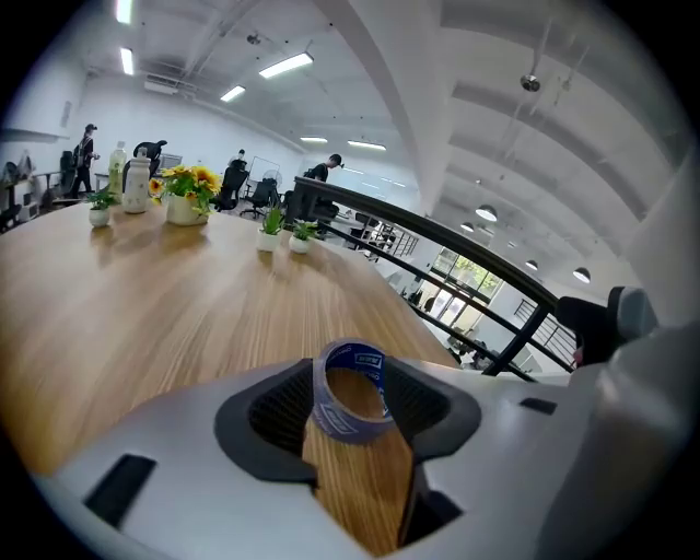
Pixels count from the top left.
the spot at 282,394-to-spot at 474,220 depth gap (cm): 456
nearer item, the spot at 208,203 vs the spot at 336,360: spot at 336,360
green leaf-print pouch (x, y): No green leaf-print pouch in view.
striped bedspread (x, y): No striped bedspread visible.
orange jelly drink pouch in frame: No.
the tape distance from viewpoint (cm): 15
